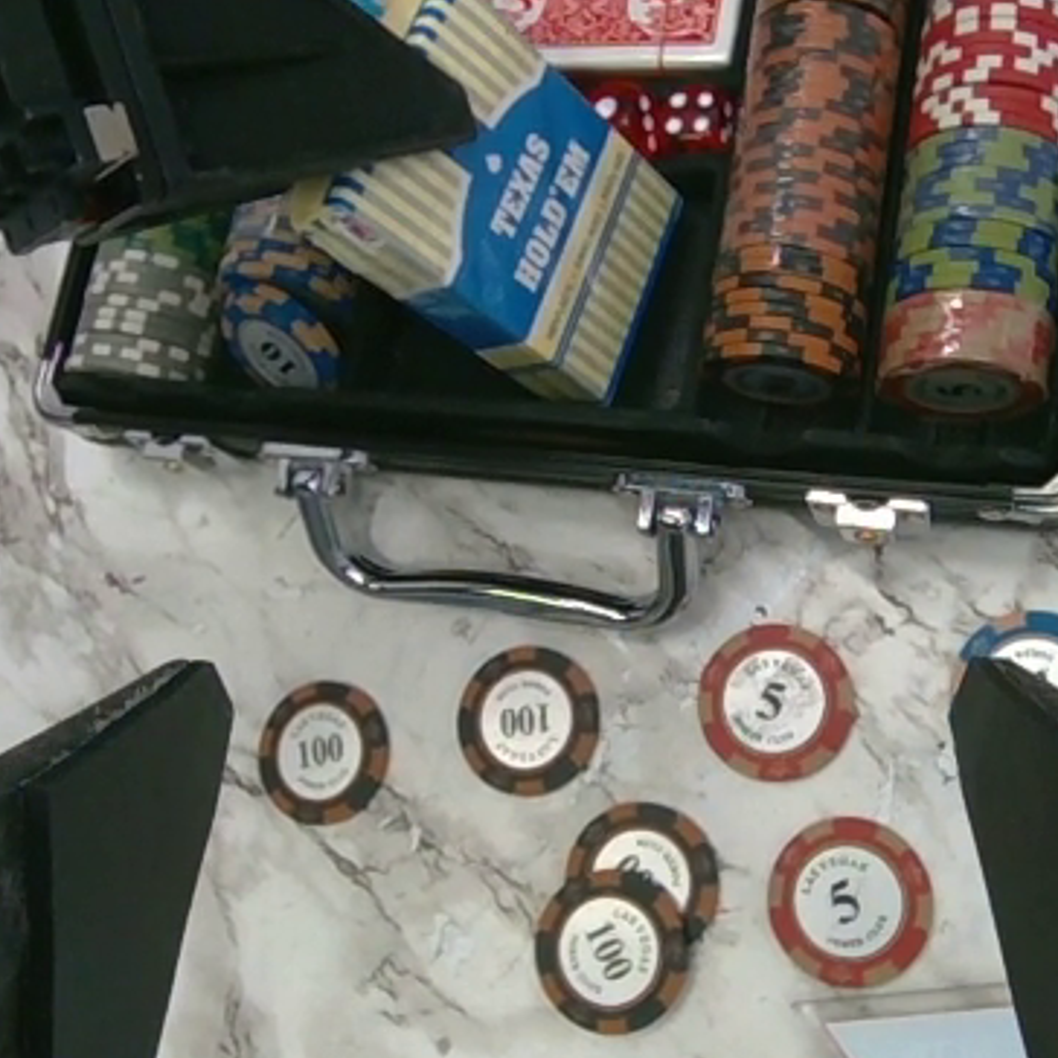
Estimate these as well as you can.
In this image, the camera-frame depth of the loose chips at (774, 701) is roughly 32.1 cm.
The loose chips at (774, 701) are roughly 3.9 cm across.
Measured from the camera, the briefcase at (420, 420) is 32.9 cm away.
